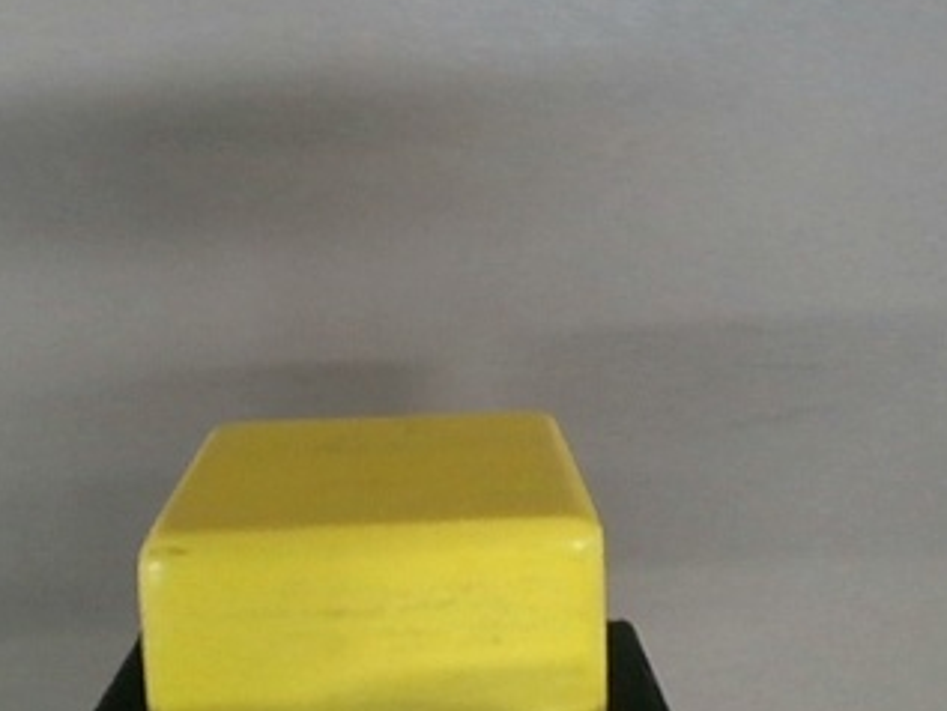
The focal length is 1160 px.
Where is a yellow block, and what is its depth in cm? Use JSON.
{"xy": [377, 592], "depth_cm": 12.2}
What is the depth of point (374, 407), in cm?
22.8
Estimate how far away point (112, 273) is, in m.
0.22
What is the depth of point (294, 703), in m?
0.12
